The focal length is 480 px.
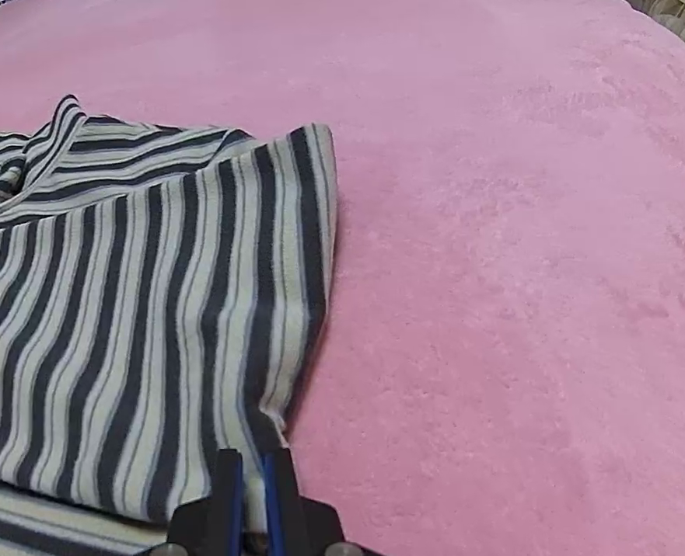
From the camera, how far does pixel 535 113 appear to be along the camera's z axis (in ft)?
0.894

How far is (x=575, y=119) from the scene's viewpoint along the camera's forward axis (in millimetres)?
269

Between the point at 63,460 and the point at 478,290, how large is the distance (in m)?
0.162

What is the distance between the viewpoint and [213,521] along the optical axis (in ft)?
0.262

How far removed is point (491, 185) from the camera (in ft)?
0.731

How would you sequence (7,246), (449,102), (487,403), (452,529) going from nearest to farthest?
(452,529)
(487,403)
(7,246)
(449,102)

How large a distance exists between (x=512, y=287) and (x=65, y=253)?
0.191m

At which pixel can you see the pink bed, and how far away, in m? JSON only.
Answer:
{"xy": [560, 269], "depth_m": 0.186}

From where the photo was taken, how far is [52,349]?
15.4 cm

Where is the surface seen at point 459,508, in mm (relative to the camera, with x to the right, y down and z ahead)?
(38, 67, 128)

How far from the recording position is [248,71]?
1.096 feet

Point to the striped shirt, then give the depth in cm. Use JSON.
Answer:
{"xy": [63, 300], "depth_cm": 17.0}

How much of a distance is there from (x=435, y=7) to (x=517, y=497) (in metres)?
0.465

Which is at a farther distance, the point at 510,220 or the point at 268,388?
the point at 510,220

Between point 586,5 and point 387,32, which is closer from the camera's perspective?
point 387,32

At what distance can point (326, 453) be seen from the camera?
0.141 m

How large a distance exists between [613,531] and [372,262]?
13.4 cm

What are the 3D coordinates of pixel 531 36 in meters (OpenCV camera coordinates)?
(0.181, -0.223, 0.373)

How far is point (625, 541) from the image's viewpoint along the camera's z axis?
11.4 centimetres
